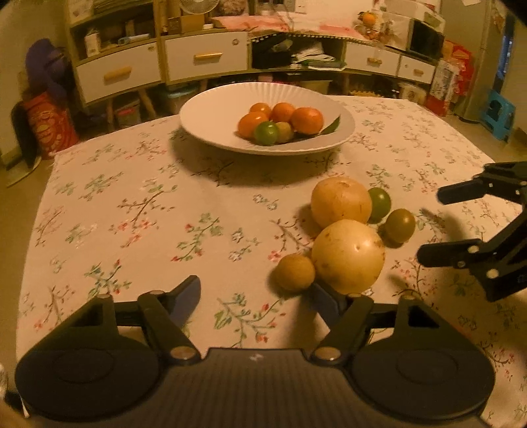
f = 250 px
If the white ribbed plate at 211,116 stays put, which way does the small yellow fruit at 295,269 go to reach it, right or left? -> Left.
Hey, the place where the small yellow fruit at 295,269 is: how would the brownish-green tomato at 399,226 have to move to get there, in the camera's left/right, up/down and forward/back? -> Left: 97mm / down: 27mm / back: 32mm.
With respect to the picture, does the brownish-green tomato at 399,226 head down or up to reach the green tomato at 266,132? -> Up.
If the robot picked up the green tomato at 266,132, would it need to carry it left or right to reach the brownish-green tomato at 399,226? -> Right.
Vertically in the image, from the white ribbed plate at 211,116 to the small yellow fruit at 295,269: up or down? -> Down.
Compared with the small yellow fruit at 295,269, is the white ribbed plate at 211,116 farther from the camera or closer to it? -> Farther.
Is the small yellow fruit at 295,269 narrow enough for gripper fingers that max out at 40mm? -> Yes.
